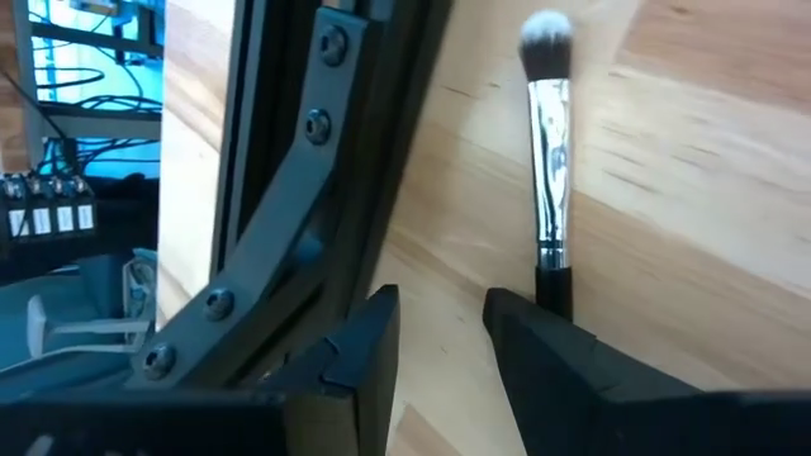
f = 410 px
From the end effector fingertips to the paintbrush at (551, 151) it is 5 centimetres.
